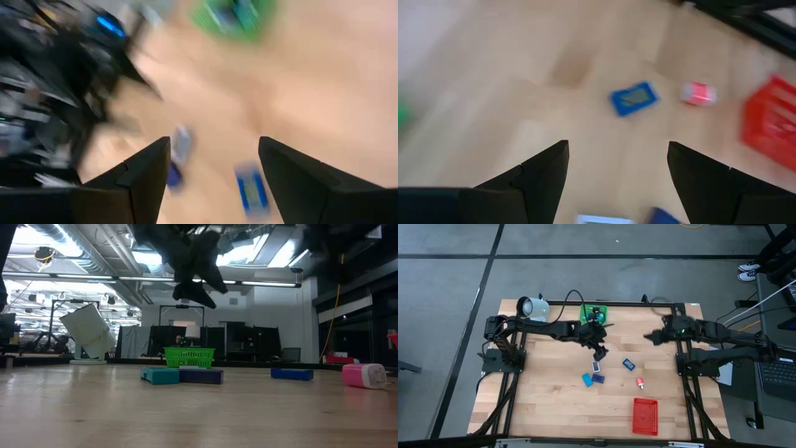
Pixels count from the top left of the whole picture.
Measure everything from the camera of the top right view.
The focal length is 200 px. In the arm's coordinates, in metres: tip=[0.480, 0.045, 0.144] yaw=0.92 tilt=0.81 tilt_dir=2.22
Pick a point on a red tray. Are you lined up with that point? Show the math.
Red tray: pixel (770, 121)
Spot straight below the gripper: (574, 179)
Error right in the picture ≈ 0.277 m
Error up in the picture ≈ 0.082 m
Picture right, in the arm's axes = (cos(yaw), sin(yaw)) = (cos(0.92), sin(0.92)) = (0.606, 0.796)
Picture up, in the arm's axes = (-sin(yaw), cos(yaw)) = (-0.796, 0.606)
Move = error right · picture right + error up · picture up = 0.277 · (0.606, 0.796) + 0.082 · (-0.796, 0.606) = (0.103, 0.270) m
New position = tip + move = (0.480, 0.045) + (0.103, 0.270) = (0.583, 0.315) m
Length of the move = √(0.103² + 0.270²) = 0.289 m
Lined up (within 0.02 m)? 0.289 ≥ 0.02, so no
